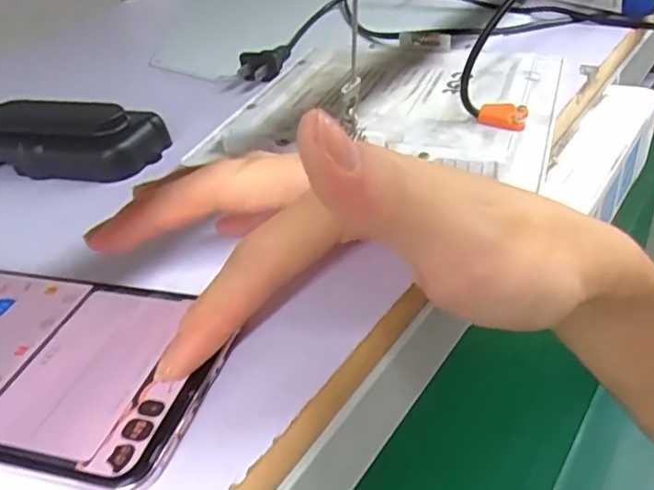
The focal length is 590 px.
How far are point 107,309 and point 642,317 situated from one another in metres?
0.199

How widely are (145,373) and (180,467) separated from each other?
35 mm

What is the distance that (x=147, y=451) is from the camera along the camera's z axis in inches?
6.56

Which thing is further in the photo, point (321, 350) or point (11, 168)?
point (11, 168)

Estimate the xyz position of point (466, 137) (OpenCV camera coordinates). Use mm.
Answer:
(66, -51, 276)

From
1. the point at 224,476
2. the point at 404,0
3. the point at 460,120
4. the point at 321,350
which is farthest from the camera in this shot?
the point at 404,0

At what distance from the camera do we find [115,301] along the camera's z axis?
0.218 meters

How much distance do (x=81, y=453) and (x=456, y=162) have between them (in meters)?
0.183

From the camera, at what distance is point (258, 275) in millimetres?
170

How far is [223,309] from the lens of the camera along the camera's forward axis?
17.4 centimetres

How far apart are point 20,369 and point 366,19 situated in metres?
0.420

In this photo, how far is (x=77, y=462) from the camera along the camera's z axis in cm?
16.5

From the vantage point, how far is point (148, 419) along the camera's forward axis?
17.4 centimetres

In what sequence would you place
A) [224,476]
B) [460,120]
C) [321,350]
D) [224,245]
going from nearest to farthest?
1. [224,476]
2. [321,350]
3. [224,245]
4. [460,120]

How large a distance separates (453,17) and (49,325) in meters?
0.399

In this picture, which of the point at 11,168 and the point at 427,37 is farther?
the point at 427,37

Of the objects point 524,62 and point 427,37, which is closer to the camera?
point 524,62

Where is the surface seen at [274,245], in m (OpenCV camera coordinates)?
(-0.015, 0.000, 0.167)

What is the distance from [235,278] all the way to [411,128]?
153 mm

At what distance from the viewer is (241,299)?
17.2cm

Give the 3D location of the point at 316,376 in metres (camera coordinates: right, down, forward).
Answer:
(-0.003, 0.042, 0.188)

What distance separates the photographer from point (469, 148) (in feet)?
0.878

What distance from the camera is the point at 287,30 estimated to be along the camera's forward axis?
89.8 centimetres
